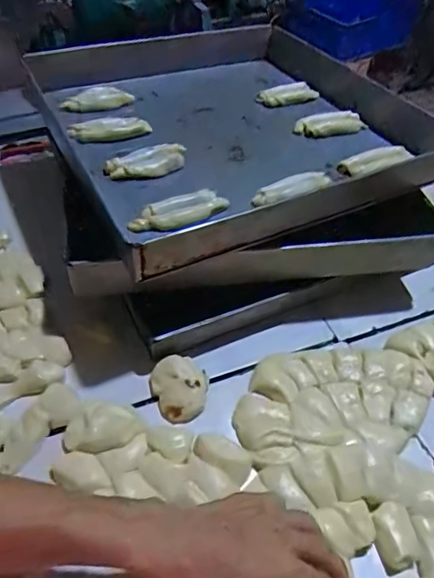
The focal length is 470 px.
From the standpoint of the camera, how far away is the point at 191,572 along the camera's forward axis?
322mm

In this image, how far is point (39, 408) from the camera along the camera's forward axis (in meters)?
0.472

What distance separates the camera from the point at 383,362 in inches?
21.19

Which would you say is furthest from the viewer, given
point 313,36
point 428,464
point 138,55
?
point 313,36

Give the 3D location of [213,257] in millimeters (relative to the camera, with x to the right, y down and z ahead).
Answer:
(-5, -35, 505)

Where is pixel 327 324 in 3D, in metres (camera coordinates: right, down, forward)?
(0.134, 0.043, 0.586)

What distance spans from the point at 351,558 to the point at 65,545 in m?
0.243

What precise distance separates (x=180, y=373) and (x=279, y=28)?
68.3 centimetres

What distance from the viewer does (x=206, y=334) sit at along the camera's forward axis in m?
0.562

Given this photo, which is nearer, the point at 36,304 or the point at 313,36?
the point at 36,304

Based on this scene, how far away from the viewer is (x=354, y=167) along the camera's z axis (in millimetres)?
615

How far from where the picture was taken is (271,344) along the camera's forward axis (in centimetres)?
57.7

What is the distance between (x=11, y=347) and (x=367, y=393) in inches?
15.34

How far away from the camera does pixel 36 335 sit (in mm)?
531

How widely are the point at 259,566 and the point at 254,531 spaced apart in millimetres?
21

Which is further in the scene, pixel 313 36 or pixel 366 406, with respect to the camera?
pixel 313 36

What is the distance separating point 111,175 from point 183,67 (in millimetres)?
337

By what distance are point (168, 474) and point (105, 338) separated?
0.183 metres

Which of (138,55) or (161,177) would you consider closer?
(161,177)

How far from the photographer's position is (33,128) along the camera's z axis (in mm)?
2011

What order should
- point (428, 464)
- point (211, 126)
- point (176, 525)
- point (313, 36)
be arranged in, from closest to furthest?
1. point (176, 525)
2. point (428, 464)
3. point (211, 126)
4. point (313, 36)

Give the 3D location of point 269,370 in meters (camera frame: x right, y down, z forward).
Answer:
(0.057, 0.089, 0.529)

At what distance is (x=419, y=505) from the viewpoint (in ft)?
1.457
